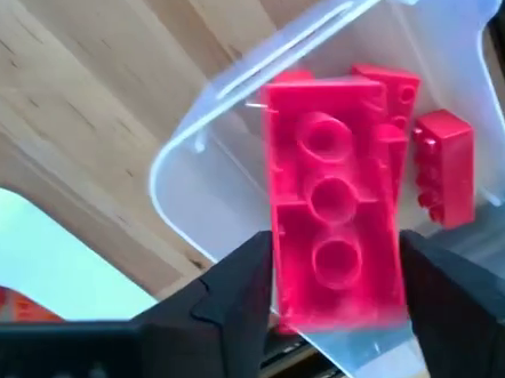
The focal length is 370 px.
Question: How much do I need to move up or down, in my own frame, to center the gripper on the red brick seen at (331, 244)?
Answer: Up 0.4 centimetres

